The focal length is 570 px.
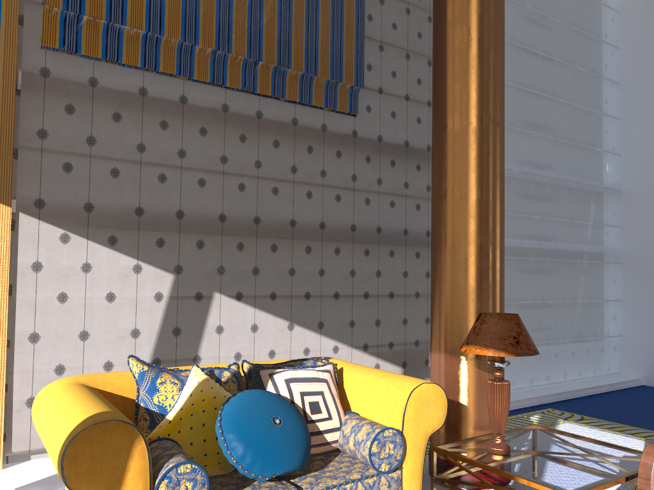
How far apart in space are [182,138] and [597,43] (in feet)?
19.6

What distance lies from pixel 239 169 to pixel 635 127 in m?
5.78

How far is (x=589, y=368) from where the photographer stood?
7246 millimetres

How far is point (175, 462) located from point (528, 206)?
17.9 ft

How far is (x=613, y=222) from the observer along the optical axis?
25.2 feet

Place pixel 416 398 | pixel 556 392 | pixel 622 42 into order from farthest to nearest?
pixel 622 42
pixel 556 392
pixel 416 398

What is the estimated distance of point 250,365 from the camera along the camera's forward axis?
306 centimetres

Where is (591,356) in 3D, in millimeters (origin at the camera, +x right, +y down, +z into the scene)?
(3239, 1363, 7283)

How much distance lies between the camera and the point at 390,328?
5567 millimetres

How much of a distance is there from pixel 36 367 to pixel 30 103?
1.78m

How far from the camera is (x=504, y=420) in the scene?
321cm

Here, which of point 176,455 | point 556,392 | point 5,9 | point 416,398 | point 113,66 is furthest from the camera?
point 556,392

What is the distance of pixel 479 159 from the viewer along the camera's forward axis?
3740mm

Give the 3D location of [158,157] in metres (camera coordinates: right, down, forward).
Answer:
(-1.37, -0.71, 4.30)

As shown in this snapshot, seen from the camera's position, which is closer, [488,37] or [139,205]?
[488,37]

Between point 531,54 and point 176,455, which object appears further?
point 531,54

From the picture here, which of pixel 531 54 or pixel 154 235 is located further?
pixel 531 54

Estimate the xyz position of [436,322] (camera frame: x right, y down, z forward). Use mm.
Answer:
(660, 485, 3838)

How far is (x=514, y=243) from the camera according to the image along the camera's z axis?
6.46 m

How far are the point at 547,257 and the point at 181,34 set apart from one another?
479 centimetres

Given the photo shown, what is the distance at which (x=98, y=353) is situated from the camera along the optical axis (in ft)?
13.2

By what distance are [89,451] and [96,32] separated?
313 cm

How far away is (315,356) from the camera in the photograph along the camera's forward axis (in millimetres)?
5054
